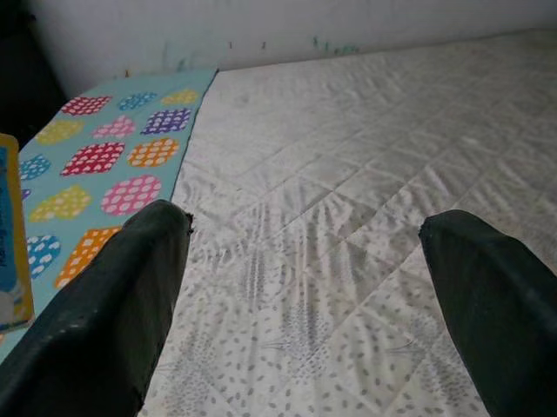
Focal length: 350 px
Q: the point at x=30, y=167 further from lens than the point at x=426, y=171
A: yes
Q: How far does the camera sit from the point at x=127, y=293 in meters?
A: The camera is separated from the point at x=127, y=293 by 0.063 meters.
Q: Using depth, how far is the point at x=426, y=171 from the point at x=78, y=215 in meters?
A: The estimated distance from the point at x=78, y=215 to the point at x=426, y=171 is 0.696 meters.
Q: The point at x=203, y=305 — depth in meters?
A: The estimated depth of the point at x=203, y=305 from the camera is 0.509 meters.
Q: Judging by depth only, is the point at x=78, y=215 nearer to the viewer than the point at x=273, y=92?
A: yes
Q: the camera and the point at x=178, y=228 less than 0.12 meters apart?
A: yes
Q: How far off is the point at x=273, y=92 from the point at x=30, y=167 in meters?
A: The actual distance between the point at x=30, y=167 and the point at x=273, y=92 is close to 0.677 meters.
